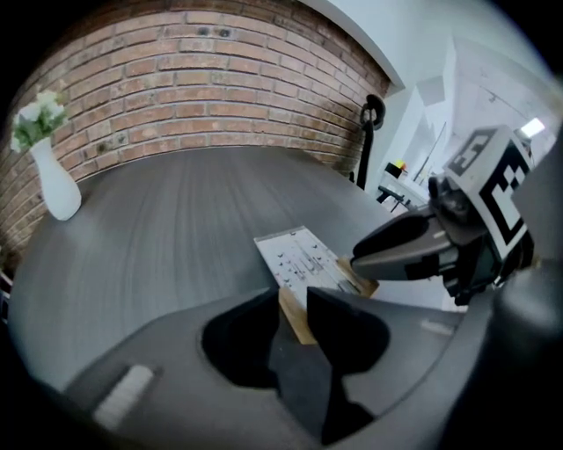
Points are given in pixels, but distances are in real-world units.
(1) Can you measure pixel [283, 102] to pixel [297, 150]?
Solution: 9 inches.
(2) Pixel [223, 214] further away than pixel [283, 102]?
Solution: No.
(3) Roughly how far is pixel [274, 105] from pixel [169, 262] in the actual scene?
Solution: 24 inches.
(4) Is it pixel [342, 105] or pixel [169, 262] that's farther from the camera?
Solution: Pixel [342, 105].
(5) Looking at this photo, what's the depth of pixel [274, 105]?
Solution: 17 inches.
